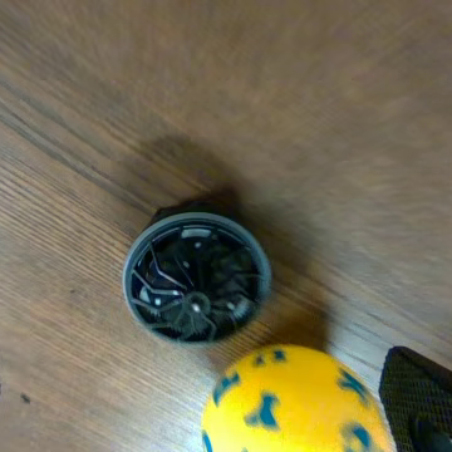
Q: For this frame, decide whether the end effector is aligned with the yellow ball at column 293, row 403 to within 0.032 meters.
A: no
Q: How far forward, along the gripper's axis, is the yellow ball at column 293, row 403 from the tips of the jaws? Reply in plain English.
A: The along-axis distance from the fingertips to the yellow ball at column 293, row 403 works out to 2.2 centimeters.
